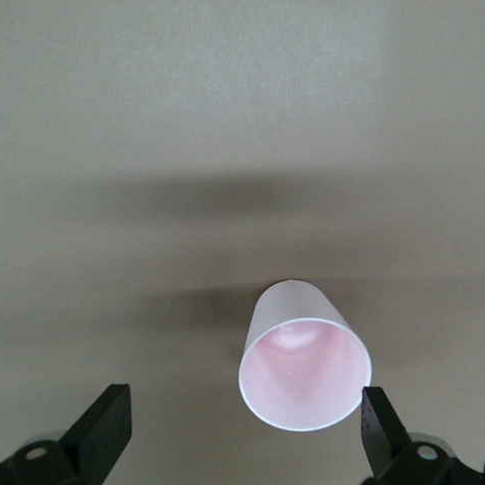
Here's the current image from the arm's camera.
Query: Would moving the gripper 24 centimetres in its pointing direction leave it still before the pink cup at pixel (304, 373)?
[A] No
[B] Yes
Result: A
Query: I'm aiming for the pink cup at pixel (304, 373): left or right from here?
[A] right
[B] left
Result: A
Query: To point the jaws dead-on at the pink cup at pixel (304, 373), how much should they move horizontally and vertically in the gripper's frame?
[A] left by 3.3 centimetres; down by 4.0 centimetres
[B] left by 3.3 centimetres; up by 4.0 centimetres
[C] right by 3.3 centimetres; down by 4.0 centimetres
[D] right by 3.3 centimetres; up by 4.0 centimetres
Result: C
